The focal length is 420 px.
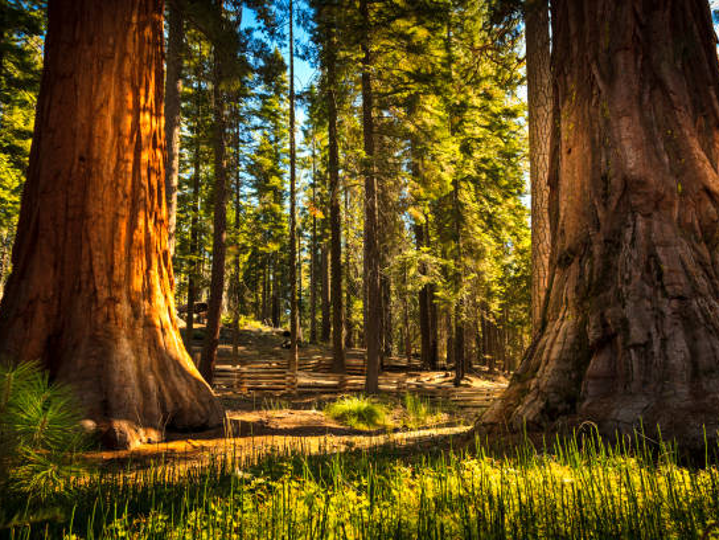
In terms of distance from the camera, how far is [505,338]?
116 ft

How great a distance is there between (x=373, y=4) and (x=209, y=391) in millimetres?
11983

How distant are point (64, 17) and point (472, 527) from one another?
23.0 feet

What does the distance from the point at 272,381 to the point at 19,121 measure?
19089 mm

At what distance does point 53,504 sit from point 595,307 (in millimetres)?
4211

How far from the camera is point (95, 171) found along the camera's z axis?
16.8ft

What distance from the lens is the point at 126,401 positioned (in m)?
4.65

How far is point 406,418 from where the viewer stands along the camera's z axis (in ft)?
29.4

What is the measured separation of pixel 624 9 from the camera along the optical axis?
4410 mm

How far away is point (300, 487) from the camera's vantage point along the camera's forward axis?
2.61m

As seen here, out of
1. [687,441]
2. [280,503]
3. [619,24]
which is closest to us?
[280,503]

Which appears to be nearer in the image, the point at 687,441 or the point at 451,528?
the point at 451,528

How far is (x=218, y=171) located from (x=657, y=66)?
980 centimetres

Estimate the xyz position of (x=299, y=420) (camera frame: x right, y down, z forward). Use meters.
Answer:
(-1.14, 2.84, 7.88)

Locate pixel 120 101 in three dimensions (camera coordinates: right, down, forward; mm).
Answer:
(-3060, -2162, 5337)

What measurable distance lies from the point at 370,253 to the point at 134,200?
7539mm

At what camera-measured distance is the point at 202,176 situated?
20.1 m

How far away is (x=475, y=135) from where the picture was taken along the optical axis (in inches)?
674

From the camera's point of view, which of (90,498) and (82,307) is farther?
(82,307)

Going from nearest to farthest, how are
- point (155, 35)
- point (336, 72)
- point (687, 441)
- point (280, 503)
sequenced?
point (280, 503)
point (687, 441)
point (155, 35)
point (336, 72)

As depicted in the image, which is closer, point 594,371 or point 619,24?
point 594,371

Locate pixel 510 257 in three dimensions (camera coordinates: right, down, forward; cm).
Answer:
(703, -58, 1930)

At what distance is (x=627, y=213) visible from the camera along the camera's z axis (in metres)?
4.03
